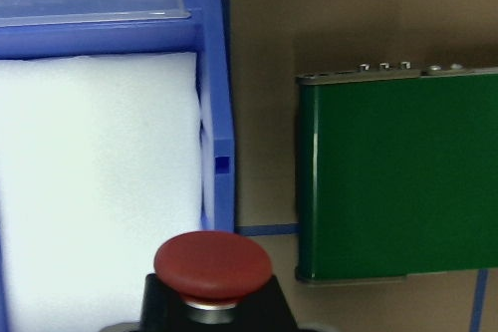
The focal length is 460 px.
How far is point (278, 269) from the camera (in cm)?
42.9
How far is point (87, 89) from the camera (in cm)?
35.4
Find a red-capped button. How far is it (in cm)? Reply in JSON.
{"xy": [211, 267], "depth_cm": 14.6}
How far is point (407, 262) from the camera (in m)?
0.351
